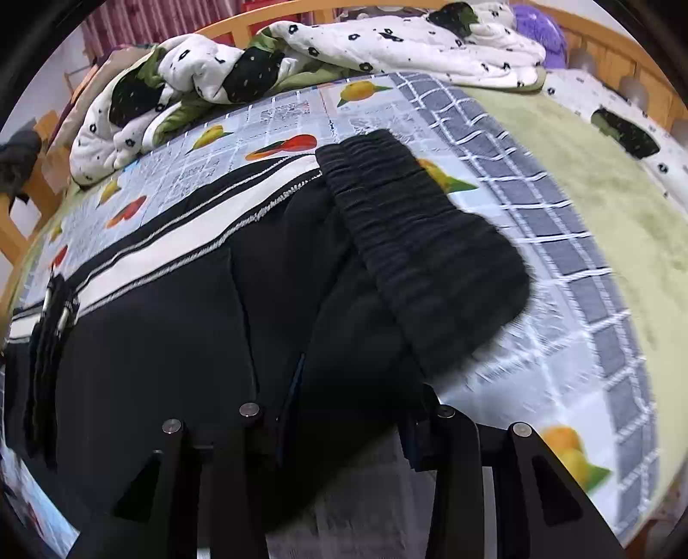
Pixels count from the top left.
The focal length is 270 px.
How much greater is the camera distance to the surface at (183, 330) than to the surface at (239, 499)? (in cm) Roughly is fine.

9

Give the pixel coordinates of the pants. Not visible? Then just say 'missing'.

(171, 336)

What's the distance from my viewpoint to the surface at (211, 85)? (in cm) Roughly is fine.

31

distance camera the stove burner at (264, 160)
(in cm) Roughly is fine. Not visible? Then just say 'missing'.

missing

